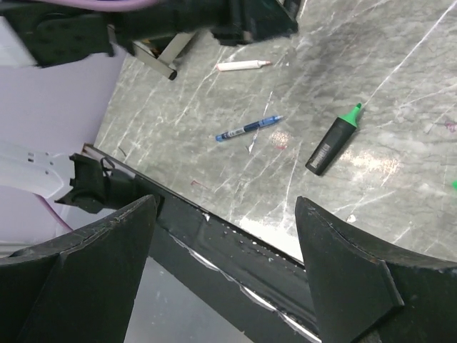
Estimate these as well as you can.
Where does the stubby black highlighter at (343, 128) sit, left or right, with respect to the gripper? right
How far left or right should I steer the arm to line up with the blue ballpoint at (273, 119) (mm)? No need to be exact. Leave out the unit. Count right as positive. 61
How much does the wrist need to advance for the fingertips to be even with the stubby black highlighter at (343, 128) (mm)? No need to be exact. Leave out the unit. 173
Along the approach direction, how far is the blue ballpoint at (273, 119) past the fingertips (mm)? No need to be exact. Leave out the unit. 238
